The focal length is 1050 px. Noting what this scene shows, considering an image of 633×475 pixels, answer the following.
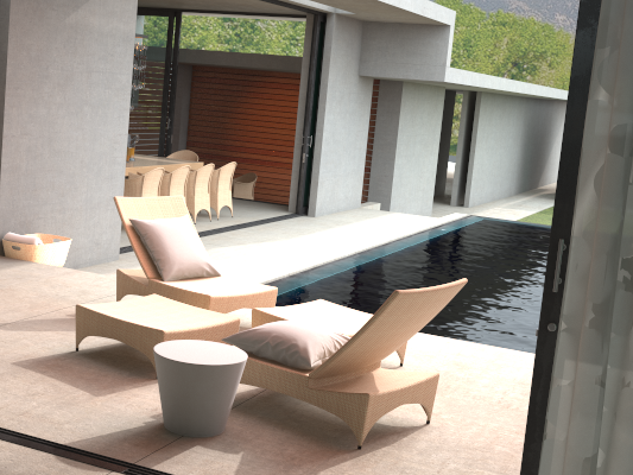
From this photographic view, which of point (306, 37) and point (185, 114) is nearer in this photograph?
point (306, 37)

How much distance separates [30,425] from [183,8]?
14.3 m

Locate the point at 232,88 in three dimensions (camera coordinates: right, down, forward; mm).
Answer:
(-1804, -3188, 22327)

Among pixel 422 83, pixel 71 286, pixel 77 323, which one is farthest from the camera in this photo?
pixel 422 83

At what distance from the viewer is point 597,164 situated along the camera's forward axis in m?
3.50

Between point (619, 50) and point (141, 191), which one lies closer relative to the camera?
point (619, 50)

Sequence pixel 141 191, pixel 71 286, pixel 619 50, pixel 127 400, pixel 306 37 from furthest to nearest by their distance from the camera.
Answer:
pixel 306 37 → pixel 141 191 → pixel 71 286 → pixel 127 400 → pixel 619 50

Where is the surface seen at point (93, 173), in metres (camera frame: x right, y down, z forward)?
(-2.32, -0.66, 10.74)

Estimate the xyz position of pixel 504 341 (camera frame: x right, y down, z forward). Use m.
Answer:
(1.63, 0.91, 9.47)

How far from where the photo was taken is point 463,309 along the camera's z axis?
35.2 feet

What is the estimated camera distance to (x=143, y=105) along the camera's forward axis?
18.9 meters

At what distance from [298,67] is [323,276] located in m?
7.49

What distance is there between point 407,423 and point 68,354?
212 cm

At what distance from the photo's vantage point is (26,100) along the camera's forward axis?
9500 millimetres

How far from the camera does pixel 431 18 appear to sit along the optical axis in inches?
644

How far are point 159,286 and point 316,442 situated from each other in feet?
8.27

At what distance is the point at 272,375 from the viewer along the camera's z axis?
5549 millimetres

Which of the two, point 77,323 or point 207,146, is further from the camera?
point 207,146

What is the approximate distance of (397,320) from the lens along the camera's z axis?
5.32m

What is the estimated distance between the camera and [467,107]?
90.1 feet

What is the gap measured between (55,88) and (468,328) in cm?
451

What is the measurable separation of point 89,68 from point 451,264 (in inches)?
217

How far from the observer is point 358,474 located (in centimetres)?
492
